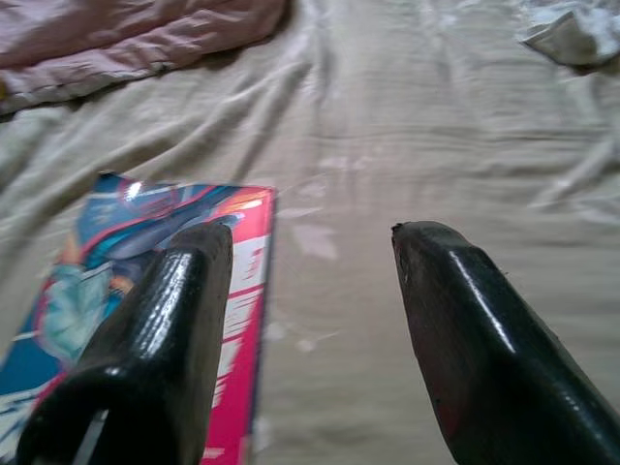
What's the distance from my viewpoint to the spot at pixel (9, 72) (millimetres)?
385 mm.
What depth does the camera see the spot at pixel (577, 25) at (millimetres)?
475 mm.
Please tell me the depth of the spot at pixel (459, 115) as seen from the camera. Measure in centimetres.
41.6 cm.
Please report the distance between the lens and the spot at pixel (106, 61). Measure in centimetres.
42.2 cm.
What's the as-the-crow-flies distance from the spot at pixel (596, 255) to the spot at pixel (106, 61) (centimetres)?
50.9 cm.
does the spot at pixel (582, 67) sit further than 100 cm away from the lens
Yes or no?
No.
